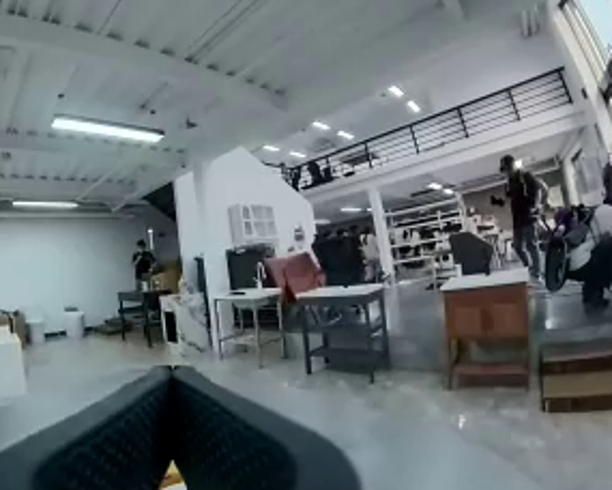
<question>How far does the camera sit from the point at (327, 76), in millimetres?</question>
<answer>3264 millimetres from the camera.</answer>
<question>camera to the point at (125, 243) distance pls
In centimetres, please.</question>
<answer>517.9 centimetres from the camera.</answer>
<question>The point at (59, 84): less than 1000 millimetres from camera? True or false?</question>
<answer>false</answer>
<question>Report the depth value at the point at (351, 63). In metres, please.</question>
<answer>I'd say 3.100 metres.</answer>
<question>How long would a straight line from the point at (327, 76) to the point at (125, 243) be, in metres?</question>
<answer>4.343 metres or so.</answer>
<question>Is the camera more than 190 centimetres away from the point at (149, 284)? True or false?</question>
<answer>true</answer>
